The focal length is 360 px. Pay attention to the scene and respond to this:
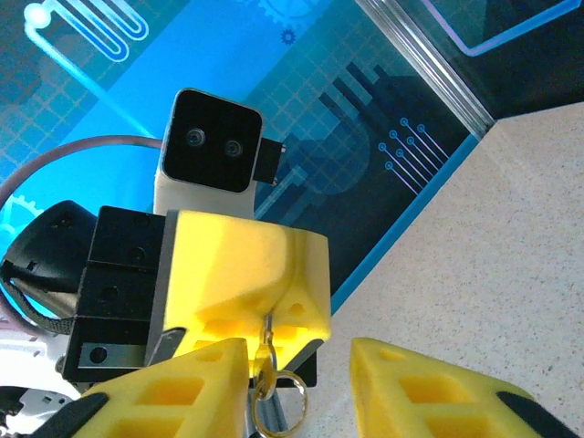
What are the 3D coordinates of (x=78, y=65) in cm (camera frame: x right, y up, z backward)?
(-39.4, 29.0, -65.0)

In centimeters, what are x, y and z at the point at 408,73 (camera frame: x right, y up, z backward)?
(25.0, 32.4, -77.1)

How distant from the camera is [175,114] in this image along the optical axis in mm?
157

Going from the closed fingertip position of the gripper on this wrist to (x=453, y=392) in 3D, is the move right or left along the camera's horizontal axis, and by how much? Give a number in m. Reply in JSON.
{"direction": "right", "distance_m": 0.029}

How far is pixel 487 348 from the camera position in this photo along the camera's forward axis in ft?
1.299

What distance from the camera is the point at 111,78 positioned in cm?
66.3

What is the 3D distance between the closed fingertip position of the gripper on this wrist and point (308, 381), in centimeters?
7.3

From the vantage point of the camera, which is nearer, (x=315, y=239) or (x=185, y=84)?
(x=315, y=239)

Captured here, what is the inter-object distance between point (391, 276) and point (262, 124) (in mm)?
529

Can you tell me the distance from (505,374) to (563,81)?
507 mm

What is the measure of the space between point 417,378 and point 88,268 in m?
0.124

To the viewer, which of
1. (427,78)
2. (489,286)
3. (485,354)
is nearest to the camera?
(485,354)

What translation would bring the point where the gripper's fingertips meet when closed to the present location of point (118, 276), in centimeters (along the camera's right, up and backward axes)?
(-7.0, 1.3, -4.7)

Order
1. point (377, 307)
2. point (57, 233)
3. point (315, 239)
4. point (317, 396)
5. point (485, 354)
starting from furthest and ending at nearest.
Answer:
point (377, 307) → point (317, 396) → point (485, 354) → point (57, 233) → point (315, 239)

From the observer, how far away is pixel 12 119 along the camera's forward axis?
638 mm

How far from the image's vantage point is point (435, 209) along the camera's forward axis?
0.688 meters

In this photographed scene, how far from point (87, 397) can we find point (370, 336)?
1.820ft

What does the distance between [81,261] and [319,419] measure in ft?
1.481

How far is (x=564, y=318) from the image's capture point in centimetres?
35.3

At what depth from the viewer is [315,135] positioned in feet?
2.456

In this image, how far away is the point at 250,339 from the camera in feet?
0.333

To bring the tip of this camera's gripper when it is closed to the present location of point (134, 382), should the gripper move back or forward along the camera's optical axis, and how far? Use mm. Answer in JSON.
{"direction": "back", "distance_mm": 25}

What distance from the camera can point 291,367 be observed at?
124mm

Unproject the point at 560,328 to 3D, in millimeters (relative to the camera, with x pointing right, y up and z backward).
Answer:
(264, -105, -349)

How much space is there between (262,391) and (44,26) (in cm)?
79.4

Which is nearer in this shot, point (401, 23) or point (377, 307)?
point (377, 307)

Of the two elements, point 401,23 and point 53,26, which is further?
point 401,23
